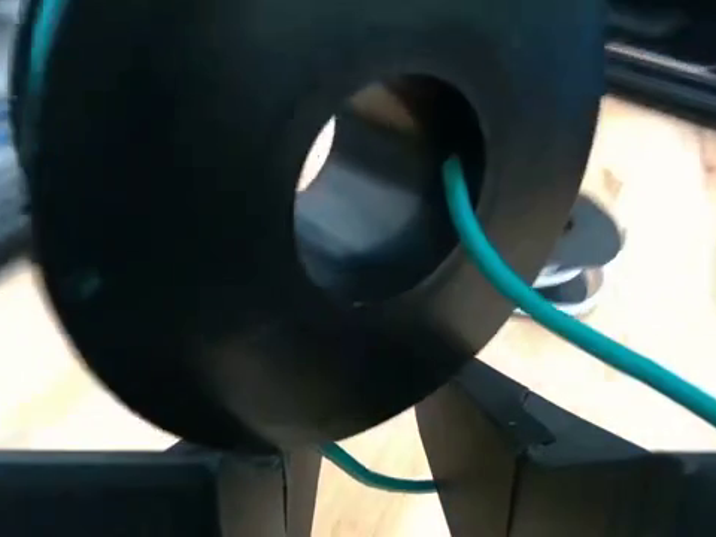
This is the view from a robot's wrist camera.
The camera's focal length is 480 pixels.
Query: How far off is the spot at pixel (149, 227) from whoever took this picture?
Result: 4.1cm
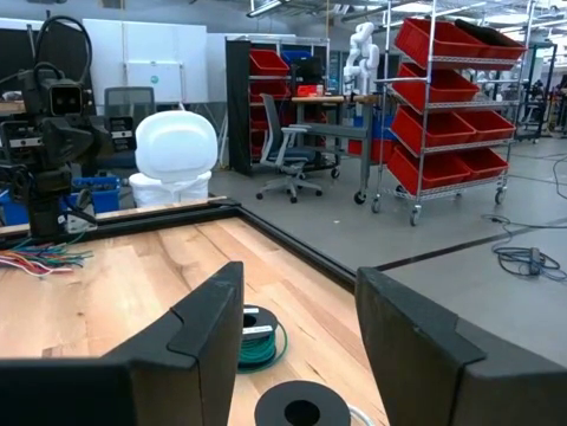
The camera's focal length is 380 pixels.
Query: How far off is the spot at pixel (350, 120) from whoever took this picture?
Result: 387.0cm
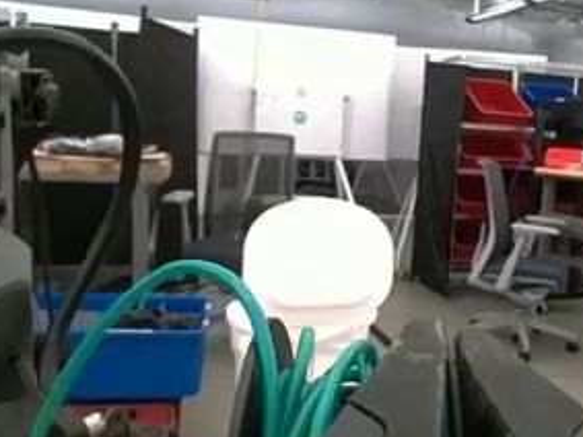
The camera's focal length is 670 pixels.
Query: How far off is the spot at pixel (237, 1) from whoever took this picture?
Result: 569.2cm
